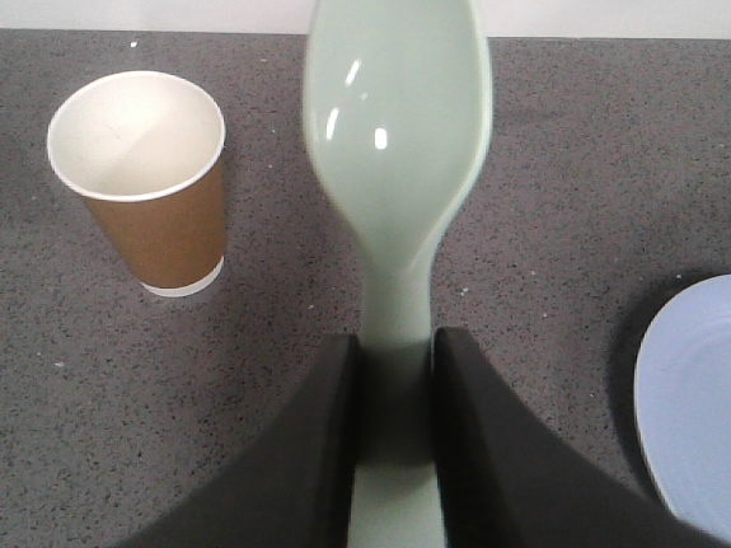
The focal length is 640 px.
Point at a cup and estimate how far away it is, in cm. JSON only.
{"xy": [136, 137], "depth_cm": 38.2}
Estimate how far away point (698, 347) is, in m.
0.43
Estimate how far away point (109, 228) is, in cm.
33.9
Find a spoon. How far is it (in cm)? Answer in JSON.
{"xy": [397, 93], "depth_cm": 13.0}
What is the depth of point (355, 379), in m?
0.10
